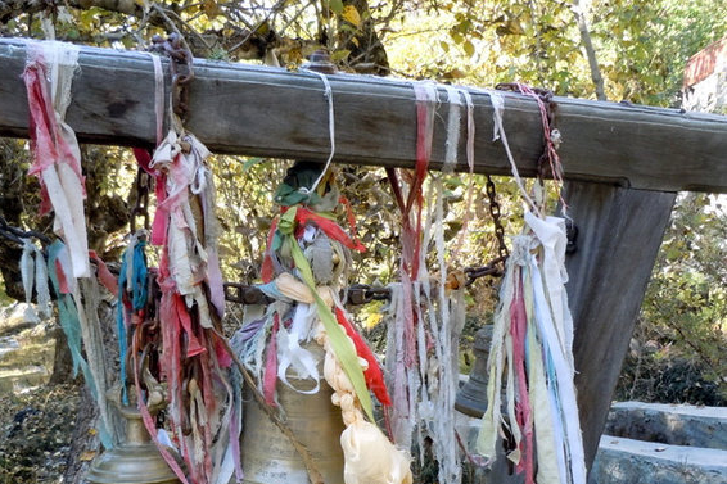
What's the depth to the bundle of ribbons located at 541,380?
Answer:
1.42 m.
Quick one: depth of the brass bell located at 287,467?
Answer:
1.39 m.
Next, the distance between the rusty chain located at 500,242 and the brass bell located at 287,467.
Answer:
0.49 m.
